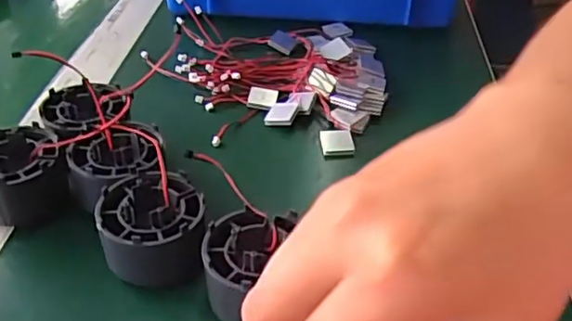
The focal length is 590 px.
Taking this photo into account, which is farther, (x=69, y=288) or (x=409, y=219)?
(x=69, y=288)

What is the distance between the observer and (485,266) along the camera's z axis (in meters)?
0.156

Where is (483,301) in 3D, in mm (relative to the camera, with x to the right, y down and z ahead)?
(53, 38, 158)

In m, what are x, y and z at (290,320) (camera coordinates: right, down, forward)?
(0.001, 0.049, 0.180)

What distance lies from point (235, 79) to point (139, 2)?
20.3 centimetres

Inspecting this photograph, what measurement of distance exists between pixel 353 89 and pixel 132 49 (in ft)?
0.618

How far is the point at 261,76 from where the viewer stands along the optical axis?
0.449 metres

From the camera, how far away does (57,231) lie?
0.321m

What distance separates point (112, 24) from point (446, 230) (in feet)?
1.442

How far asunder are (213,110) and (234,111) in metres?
0.015

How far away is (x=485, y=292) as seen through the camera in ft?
0.516

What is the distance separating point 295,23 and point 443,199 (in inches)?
15.83

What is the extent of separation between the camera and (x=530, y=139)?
17.8 centimetres

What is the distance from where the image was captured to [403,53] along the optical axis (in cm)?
50.0

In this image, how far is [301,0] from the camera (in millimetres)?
517

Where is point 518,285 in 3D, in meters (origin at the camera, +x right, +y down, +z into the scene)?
(0.064, 0.034, 0.161)

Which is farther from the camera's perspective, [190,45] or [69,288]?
[190,45]

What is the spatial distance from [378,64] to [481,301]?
32.2 cm

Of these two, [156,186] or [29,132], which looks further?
[29,132]

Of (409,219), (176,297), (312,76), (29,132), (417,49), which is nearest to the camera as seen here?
(409,219)

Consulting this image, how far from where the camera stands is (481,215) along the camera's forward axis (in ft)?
0.523

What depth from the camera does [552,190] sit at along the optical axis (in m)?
0.170

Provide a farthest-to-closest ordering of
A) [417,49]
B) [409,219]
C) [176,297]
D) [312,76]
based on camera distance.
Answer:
1. [417,49]
2. [312,76]
3. [176,297]
4. [409,219]
